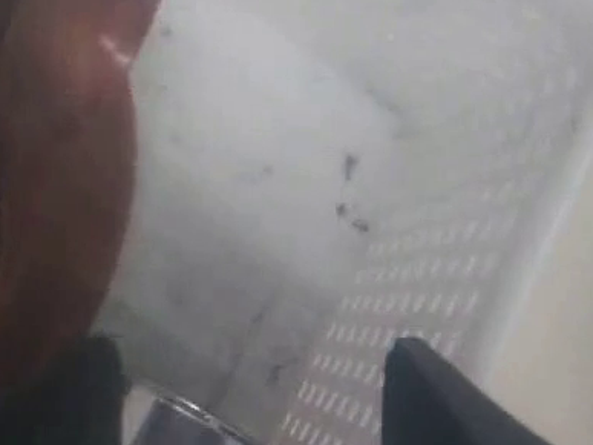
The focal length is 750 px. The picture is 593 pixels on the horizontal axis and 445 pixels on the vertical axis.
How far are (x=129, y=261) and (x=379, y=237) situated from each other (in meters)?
0.07

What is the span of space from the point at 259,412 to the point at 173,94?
97 mm

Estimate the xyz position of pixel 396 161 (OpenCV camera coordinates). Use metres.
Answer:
(0.031, -0.019, 0.239)

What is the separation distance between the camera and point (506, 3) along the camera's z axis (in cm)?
17.1

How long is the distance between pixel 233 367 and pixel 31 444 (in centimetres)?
14.2

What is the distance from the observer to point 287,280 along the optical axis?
8.93 inches

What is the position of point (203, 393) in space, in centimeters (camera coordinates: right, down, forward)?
(-2.7, 4.9, 21.7)

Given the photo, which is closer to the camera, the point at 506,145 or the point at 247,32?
the point at 506,145

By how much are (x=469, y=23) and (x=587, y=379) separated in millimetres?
136

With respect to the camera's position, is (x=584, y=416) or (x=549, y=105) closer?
(x=549, y=105)

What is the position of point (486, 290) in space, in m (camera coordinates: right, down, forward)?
(0.040, 0.014, 0.162)

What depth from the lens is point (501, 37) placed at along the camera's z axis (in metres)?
0.18

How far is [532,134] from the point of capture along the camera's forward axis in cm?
18.1

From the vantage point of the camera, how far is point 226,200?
22.5 centimetres

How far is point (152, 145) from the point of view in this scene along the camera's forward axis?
8.72 inches

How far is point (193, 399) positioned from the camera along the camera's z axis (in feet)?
0.71

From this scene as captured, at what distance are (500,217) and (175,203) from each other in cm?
9.5

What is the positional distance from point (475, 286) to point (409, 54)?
0.07 m

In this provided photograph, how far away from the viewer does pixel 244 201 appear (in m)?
0.23

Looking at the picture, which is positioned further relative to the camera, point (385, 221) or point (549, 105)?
point (385, 221)

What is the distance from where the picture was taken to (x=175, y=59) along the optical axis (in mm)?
226
